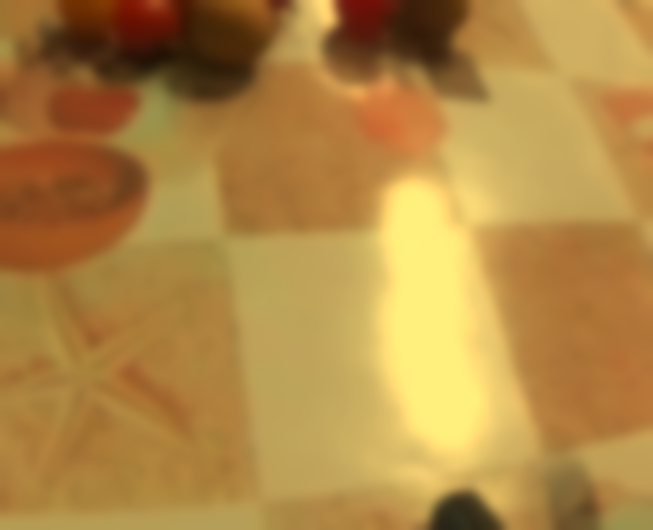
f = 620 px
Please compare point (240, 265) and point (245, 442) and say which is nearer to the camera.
point (245, 442)
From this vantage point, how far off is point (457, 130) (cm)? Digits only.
18.4
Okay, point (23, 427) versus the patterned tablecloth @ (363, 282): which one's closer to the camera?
point (23, 427)
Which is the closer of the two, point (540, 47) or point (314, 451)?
point (314, 451)
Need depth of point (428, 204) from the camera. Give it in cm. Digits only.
16.7
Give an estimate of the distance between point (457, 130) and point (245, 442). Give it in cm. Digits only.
11.4
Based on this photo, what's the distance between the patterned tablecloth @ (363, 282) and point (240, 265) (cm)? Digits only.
3.0
